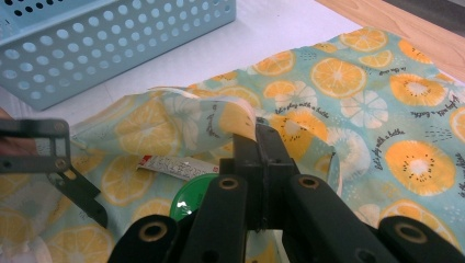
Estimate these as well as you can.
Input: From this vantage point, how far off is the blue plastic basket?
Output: 8.8 inches
